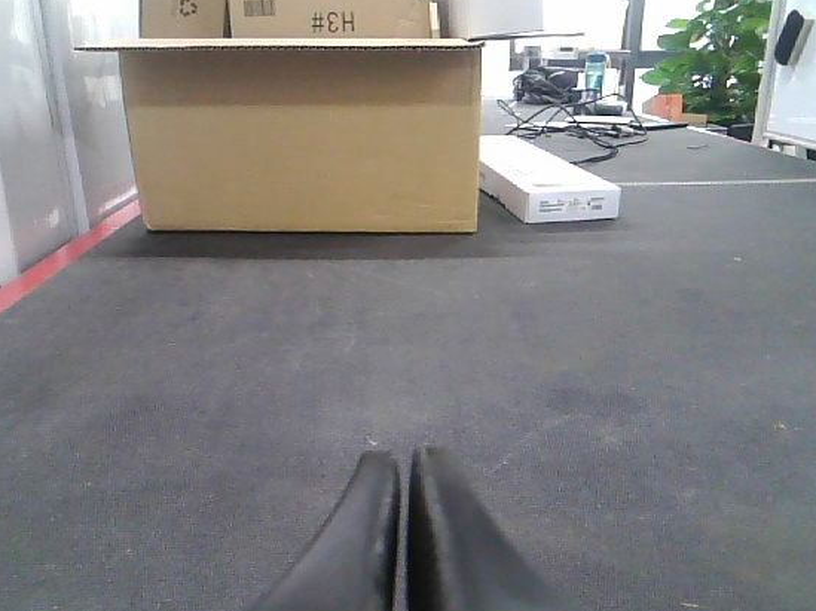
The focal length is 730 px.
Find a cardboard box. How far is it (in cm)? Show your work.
Position in the image: (324, 133)
Endpoints: (130, 135), (477, 135)
Span in pixels = 477 - 130 = 347 px
Actual span ≈ 44.5 cm
Distance = focal length · actual span / span in pixels = 730 · 44.5 / 347 = 93.6 cm
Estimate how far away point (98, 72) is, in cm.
115.7
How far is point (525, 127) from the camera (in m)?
2.111
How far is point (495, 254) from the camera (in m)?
0.905
